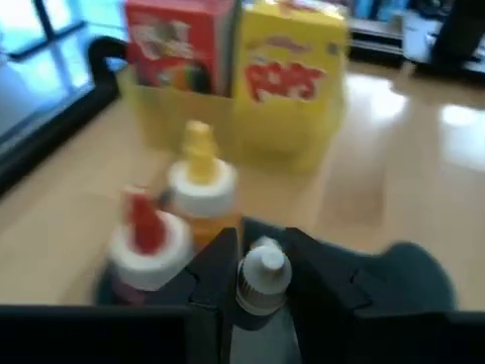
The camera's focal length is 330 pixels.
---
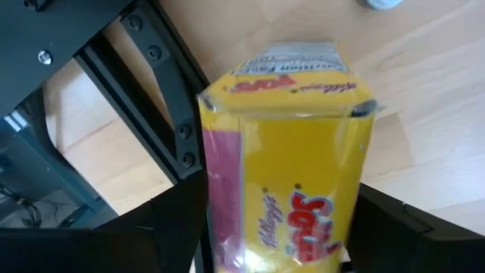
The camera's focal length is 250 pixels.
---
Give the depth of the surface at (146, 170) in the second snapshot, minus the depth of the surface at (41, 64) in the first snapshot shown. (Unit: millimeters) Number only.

-1996

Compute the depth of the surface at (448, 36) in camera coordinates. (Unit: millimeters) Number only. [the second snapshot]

141

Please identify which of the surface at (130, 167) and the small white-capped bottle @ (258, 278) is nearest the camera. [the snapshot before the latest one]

small white-capped bottle @ (258, 278)

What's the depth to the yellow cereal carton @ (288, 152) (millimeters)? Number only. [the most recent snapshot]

58

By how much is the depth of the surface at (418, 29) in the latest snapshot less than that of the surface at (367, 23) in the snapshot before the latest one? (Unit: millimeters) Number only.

391

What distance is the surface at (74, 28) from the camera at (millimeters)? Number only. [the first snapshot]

2708

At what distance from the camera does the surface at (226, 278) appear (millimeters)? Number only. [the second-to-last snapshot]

69

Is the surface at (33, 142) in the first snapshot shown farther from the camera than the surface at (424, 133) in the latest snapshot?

yes

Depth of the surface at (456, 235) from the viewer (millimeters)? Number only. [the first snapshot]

251

